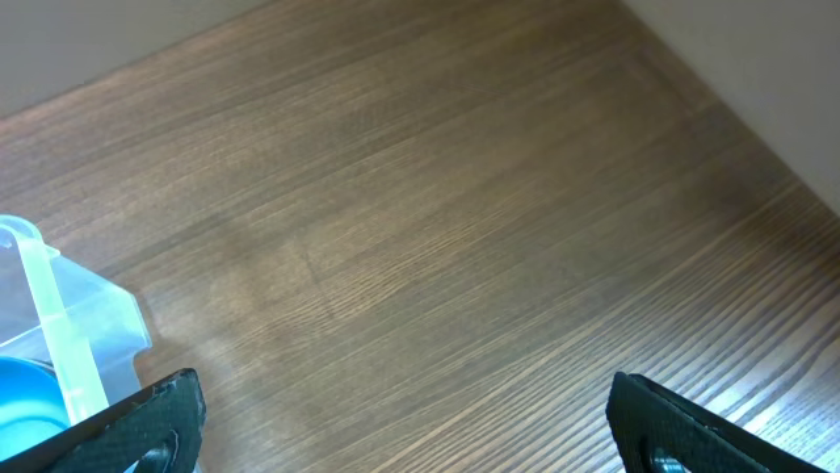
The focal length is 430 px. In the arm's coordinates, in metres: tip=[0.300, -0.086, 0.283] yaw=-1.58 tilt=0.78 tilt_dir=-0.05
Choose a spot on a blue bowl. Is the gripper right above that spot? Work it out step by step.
Blue bowl: pixel (33, 413)
Spot straight below the gripper: (404, 390)
Offset right in the picture ≈ -0.284 m
Offset up in the picture ≈ -0.019 m
Picture right, in the arm's axes = (cos(yaw), sin(yaw)) = (cos(-1.58), sin(-1.58)) = (-0.009, -1.000)
Picture up, in the arm's axes = (-sin(yaw), cos(yaw)) = (1.000, -0.009)
Move = offset right × picture right + offset up × picture up = -0.284 × (-0.009, -1.000) + (-0.019) × (1.000, -0.009) = (-0.016, 0.284) m
Target = tip + move = (0.300, -0.086) + (-0.016, 0.284) = (0.284, 0.198) m
Distance to move = √((-0.016)² + 0.284²) = 0.284 m
Lined up (within 0.02 m)? 0.284 ≥ 0.02, so no
